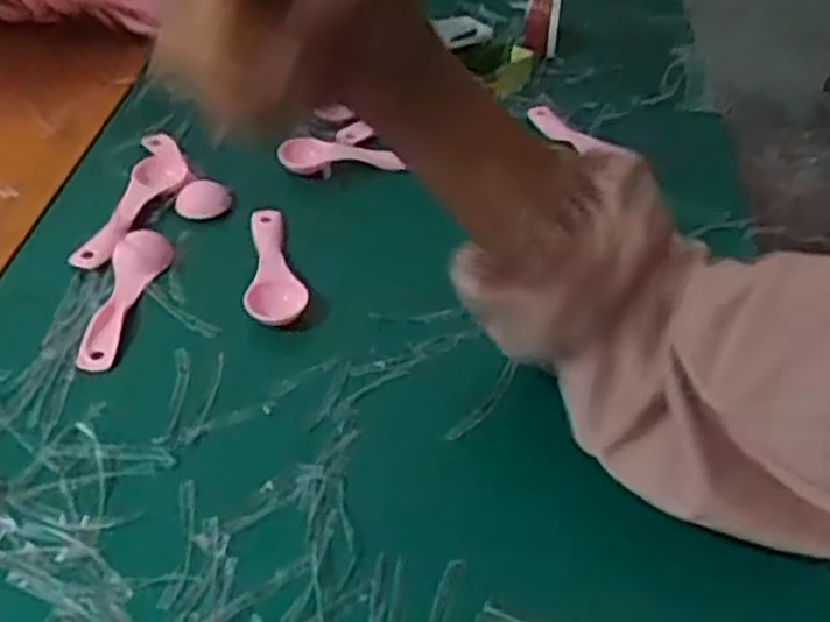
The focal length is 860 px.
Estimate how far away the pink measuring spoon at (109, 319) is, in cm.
51.4
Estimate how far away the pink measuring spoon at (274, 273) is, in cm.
53.3
